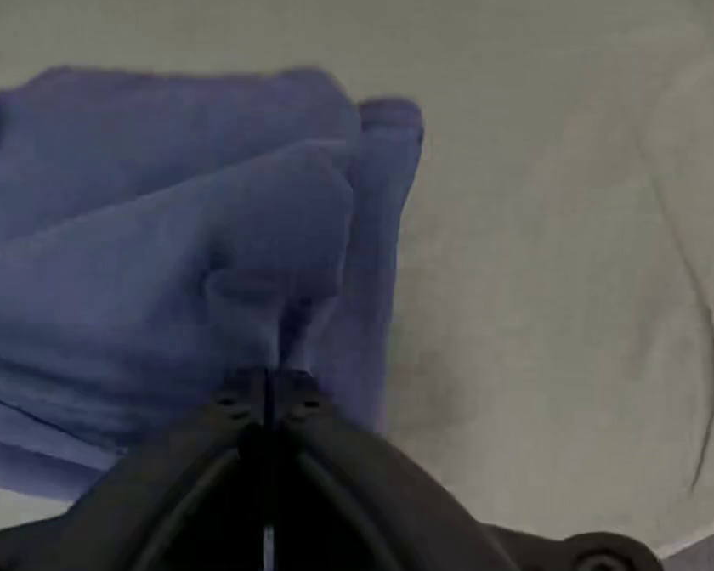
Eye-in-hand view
i need the depth for the surface at 364,23
25.7 cm

I want to know how far the surface at 91,357 is from the camera.
14.6 cm

What's the distance between the surface at 364,23 and the surface at 198,348?
21.2 cm

depth from camera for the surface at 506,120
24.1 cm

Can you tell how much farther the camera is from the surface at 405,137 than from the surface at 34,201?
5.9 cm

How far is it from the surface at 506,120 over to the surface at 34,201?
22.8 cm

Estimate depth: the surface at 198,348.
15.4 cm

